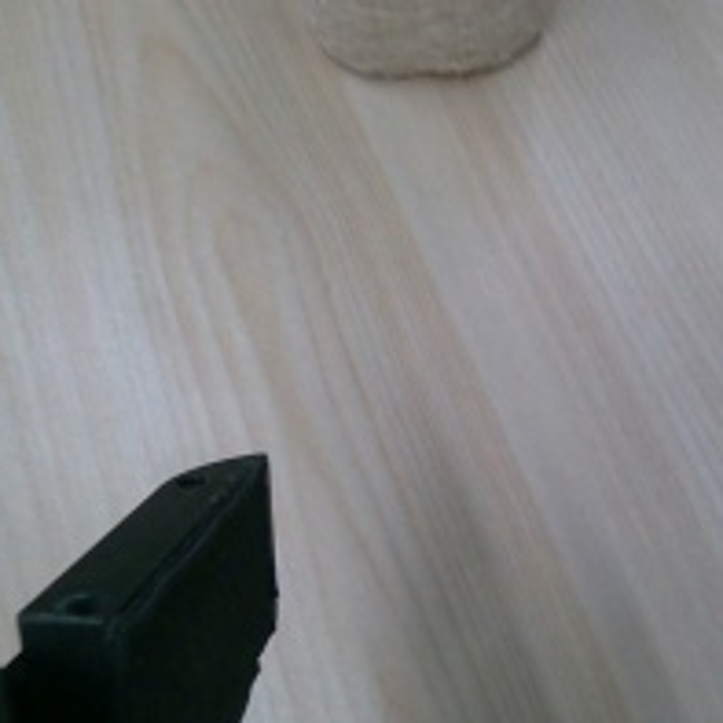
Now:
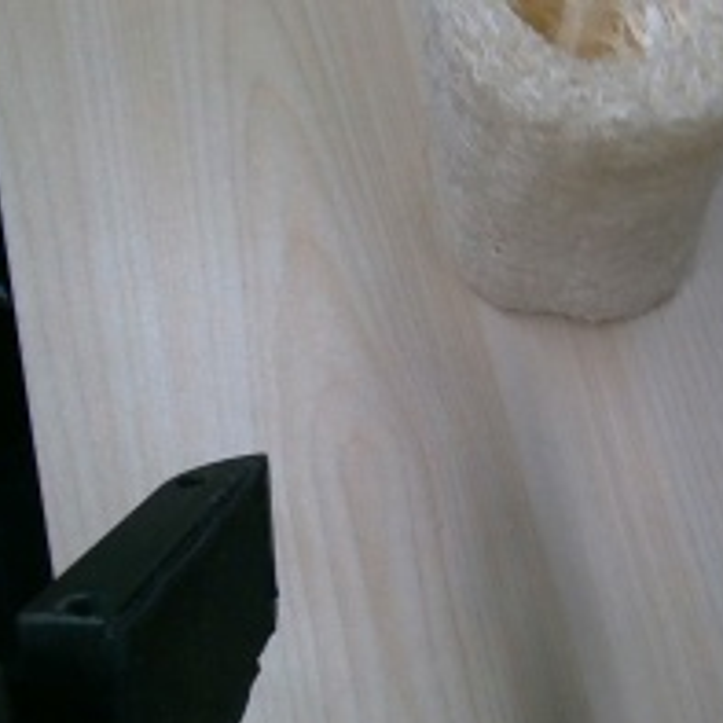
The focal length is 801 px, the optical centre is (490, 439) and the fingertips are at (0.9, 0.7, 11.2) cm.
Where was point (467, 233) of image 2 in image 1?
[320, 3]
